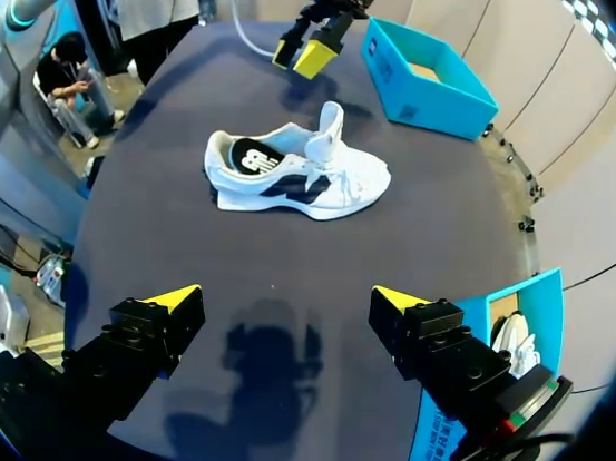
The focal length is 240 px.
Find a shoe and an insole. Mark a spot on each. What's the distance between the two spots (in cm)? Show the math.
Shoe: at (308, 170), depth ≈ 30.4 cm
Insole: at (253, 158), depth ≈ 32.1 cm
Difference across the image ≈ 7.7 cm
Depth difference = 32.1 − 30.4 = 1.7 cm
Total distance = √(difference across the image² + depth difference²) = √(7.7² + 1.7²) = 7.9 cm
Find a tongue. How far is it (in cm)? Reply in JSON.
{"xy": [322, 145], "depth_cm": 25.5}
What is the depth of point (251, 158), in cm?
31.8
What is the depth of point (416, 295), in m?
0.319
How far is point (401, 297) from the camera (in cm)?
8.2
